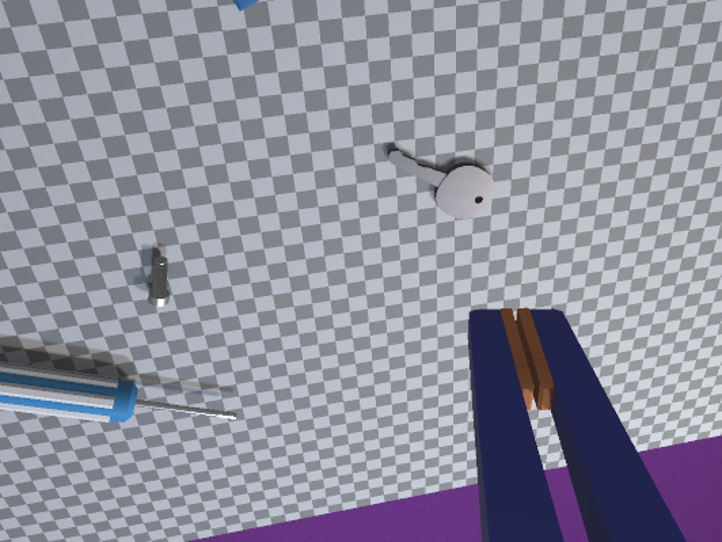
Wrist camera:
- distance from camera to the screwdriver located at 61,393: 32 cm
- distance from camera to the key located at 452,185: 31 cm
- distance from camera to point 611,247: 35 cm
- distance from camera to the bolt located at 159,283: 31 cm
- distance from camera to point 392,438: 41 cm
